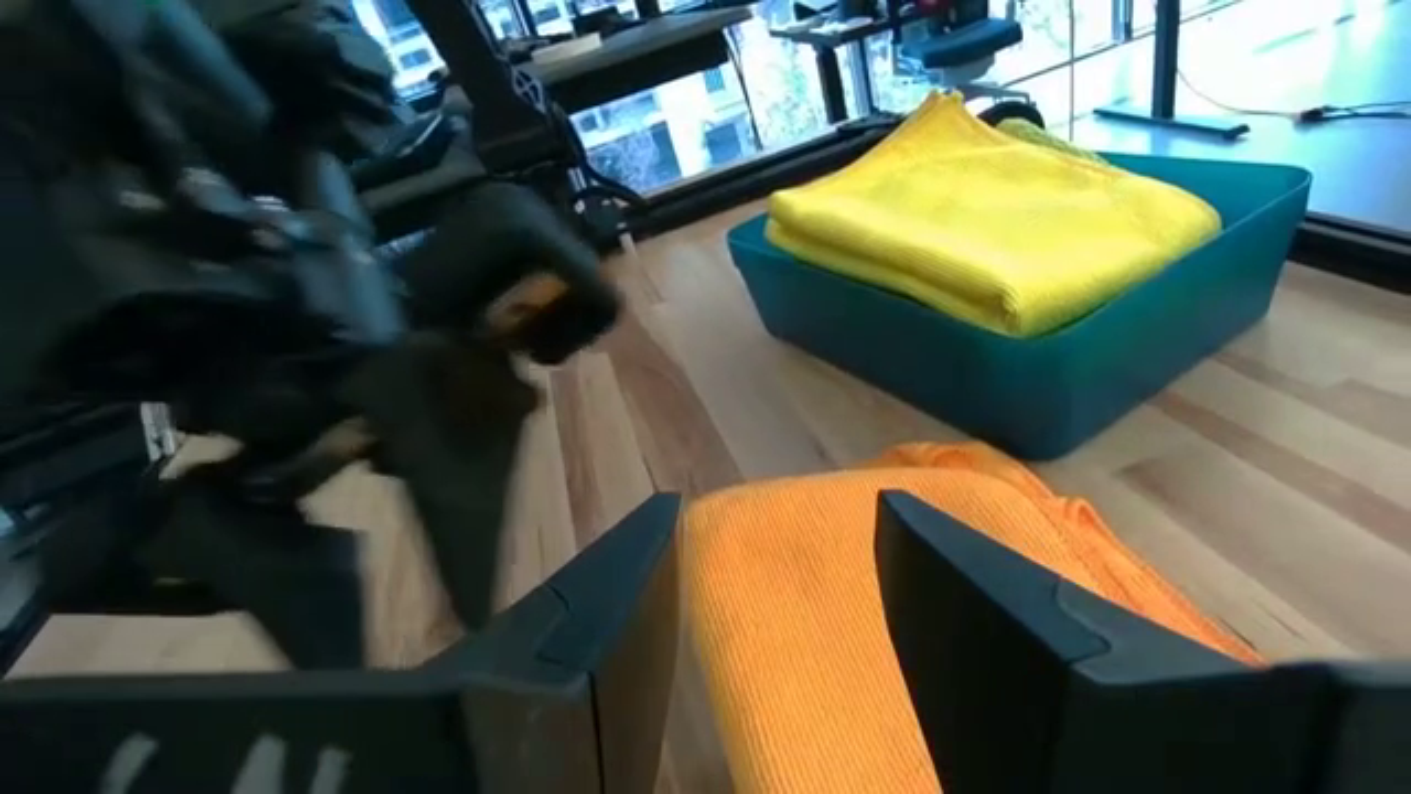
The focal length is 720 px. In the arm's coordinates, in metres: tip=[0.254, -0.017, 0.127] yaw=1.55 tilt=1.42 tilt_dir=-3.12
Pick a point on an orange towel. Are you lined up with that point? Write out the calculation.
Orange towel: at (821, 731)
Where the gripper would land if it went straight down: below the image
Gap right in the image ~ -0.014 m
Gap up in the image ~ 0.060 m
Image right, in the arm's axes = (cos(yaw), sin(yaw)) = (cos(1.55), sin(1.55)) = (0.021, 1.000)
Image up, in the arm's axes = (-sin(yaw), cos(yaw)) = (-1.000, 0.021)
Move = gap right * image right + gap up * image up = -0.014 * (0.021, 1.000) + 0.060 * (-1.000, 0.021) = (-0.060, -0.013) m
Goal = tip + move = (0.254, -0.017) + (-0.060, -0.013) = (0.194, -0.030) m
Length of the move = sqrt((-0.060)**2 + (-0.013)**2) = 0.061 m
Lined up (within 0.02 m)? 0.061 >= 0.02, so no
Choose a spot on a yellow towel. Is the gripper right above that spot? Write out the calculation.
Yellow towel: at (1006, 230)
Where the gripper would land if it went straight down: below the image
Gap right in the image ~ 0.107 m
Gap up in the image ~ 0.236 m
Image right, in the arm's axes = (cos(yaw), sin(yaw)) = (cos(1.55), sin(1.55)) = (0.021, 1.000)
Image up, in the arm's axes = (-sin(yaw), cos(yaw)) = (-1.000, 0.021)
Move = gap right * image right + gap up * image up = 0.107 * (0.021, 1.000) + 0.236 * (-1.000, 0.021) = (-0.234, 0.112) m
Goal = tip + move = (0.254, -0.017) + (-0.234, 0.112) = (0.020, 0.095) m
Length of the move = sqrt((-0.234)**2 + 0.112**2) = 0.259 m
Lined up (within 0.02 m)? 0.259 >= 0.02, so no
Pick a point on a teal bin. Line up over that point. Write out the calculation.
Teal bin: at (1030, 393)
Where the gripper would land if it went straight down: below the image
Gap right in the image ~ 0.091 m
Gap up in the image ~ 0.165 m
Image right, in the arm's axes = (cos(yaw), sin(yaw)) = (cos(1.55), sin(1.55)) = (0.021, 1.000)
Image up, in the arm's axes = (-sin(yaw), cos(yaw)) = (-1.000, 0.021)
Move = gap right * image right + gap up * image up = 0.091 * (0.021, 1.000) + 0.165 * (-1.000, 0.021) = (-0.163, 0.094) m
Goal = tip + move = (0.254, -0.017) + (-0.163, 0.094) = (0.091, 0.077) m
Length of the move = sqrt((-0.163)**2 + 0.094**2) = 0.188 m
Lined up to begin with (within 0.02 m)? 0.188 >= 0.02, so no
